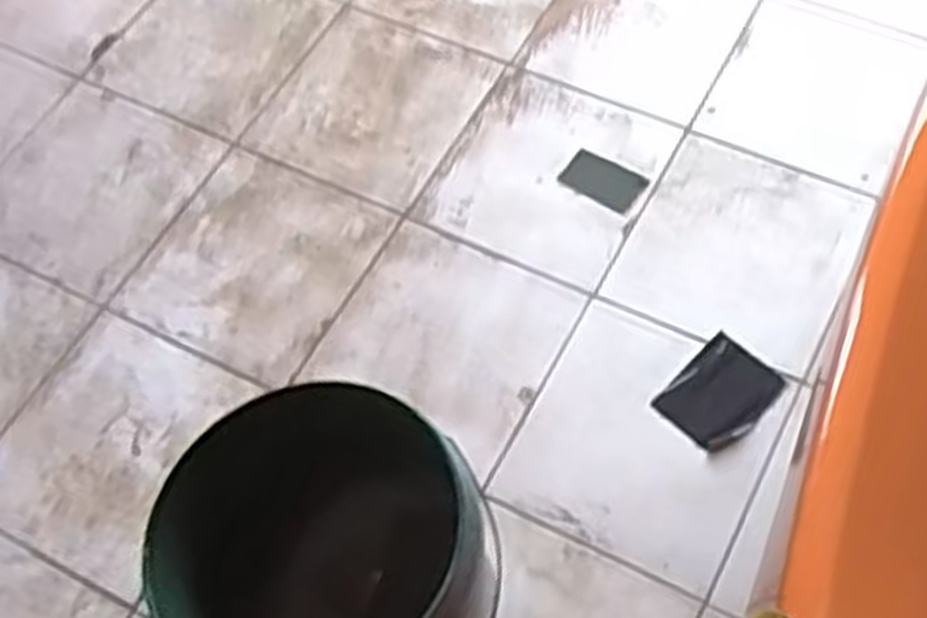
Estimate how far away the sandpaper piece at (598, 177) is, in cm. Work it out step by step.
Opposite edges: (567, 162), (638, 198)
True size ≈ 11.5 cm
Size in pixels = √((638 − 567)² + (198 − 162)²) = 80 px
Focal length ≈ 1090 px
Depth = focal length × true size / size in pixels = 1090 × 11.5 / 80 = 156.7 cm
